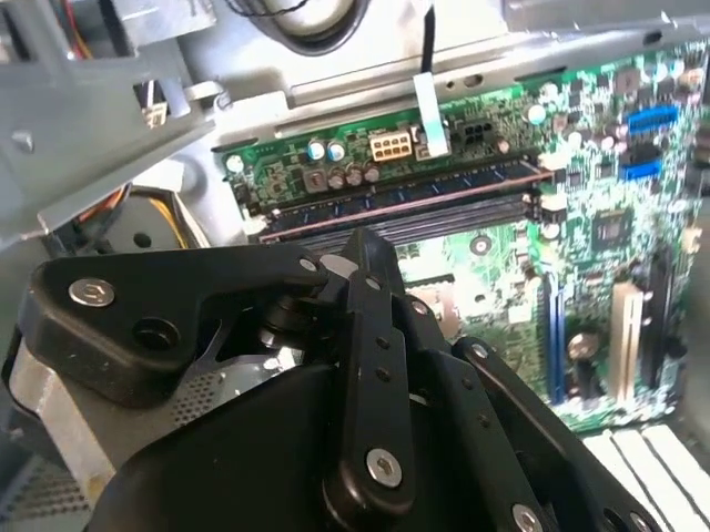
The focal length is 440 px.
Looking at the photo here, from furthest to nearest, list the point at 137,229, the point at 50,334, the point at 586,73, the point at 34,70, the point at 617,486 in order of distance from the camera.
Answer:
the point at 137,229
the point at 586,73
the point at 34,70
the point at 617,486
the point at 50,334

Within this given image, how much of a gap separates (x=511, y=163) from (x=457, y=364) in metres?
0.147

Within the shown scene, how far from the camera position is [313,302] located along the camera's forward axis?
10.9 centimetres

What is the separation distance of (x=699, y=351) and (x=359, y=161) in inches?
9.45

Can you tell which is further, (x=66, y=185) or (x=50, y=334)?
(x=66, y=185)

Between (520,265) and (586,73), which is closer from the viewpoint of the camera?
(586,73)

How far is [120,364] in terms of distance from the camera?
0.063 metres

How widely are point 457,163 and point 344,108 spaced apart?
2.50 inches

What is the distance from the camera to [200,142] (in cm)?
22.8

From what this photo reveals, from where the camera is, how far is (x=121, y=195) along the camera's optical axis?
0.641 feet

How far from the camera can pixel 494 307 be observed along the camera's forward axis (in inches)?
10.40

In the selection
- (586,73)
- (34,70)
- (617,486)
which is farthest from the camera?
(586,73)

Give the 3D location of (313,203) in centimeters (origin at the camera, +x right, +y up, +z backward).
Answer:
(-2.1, 3.2, -22.6)

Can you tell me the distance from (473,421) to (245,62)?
0.200 metres

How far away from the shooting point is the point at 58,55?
0.119 m

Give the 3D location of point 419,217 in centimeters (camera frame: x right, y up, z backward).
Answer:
(3.5, 2.5, -23.1)

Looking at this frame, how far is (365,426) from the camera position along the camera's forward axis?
0.068 metres

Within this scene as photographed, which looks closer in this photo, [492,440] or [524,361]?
[492,440]

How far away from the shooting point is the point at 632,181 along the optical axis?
22.9 centimetres

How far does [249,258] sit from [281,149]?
0.133 meters

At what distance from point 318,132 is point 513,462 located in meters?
0.179

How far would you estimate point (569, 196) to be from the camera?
0.763 feet

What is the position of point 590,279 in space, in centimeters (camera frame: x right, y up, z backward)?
(13.8, -0.8, -25.4)
